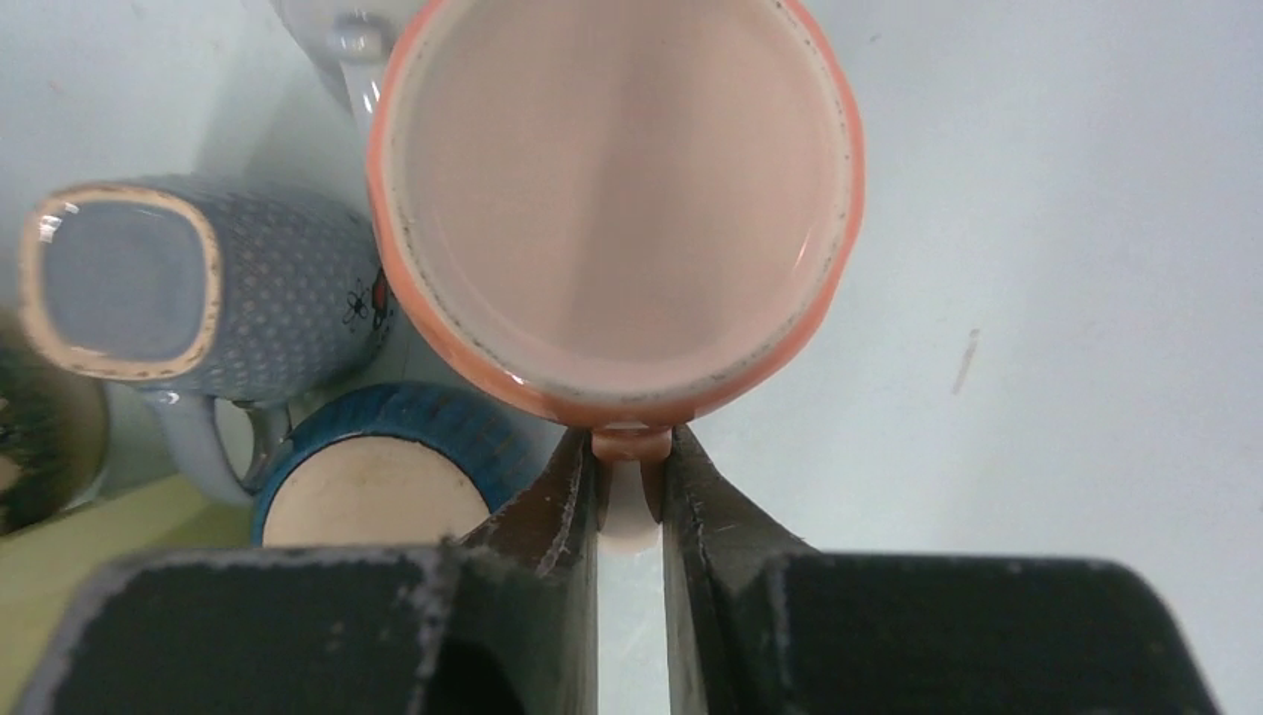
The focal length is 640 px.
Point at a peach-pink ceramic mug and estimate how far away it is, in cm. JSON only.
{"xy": [615, 148], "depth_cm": 9.5}
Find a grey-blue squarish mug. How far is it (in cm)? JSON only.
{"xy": [207, 297], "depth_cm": 14.0}
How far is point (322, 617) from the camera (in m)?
0.032
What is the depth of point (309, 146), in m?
0.223
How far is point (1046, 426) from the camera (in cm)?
24.8
